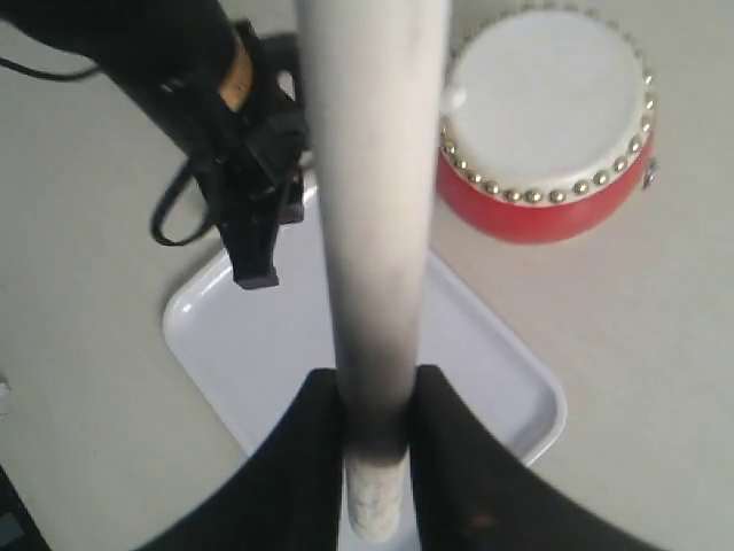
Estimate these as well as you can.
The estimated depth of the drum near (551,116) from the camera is 30.8 centimeters.
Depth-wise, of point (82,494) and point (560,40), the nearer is point (560,40).
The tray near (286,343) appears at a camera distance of 42.4 centimeters.
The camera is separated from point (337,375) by 10.6 centimeters.
